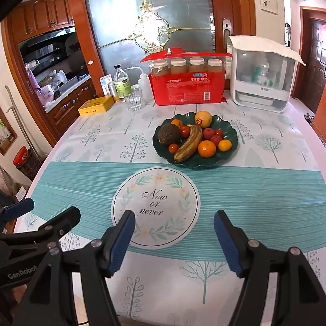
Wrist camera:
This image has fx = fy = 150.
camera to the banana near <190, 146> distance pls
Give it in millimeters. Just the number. 371
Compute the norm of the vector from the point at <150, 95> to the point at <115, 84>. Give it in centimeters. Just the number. 19.1
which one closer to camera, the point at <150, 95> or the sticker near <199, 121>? sticker near <199, 121>
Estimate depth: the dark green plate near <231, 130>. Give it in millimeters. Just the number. 413
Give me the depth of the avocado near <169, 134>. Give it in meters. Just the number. 0.396
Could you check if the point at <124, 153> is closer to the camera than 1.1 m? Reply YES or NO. YES.
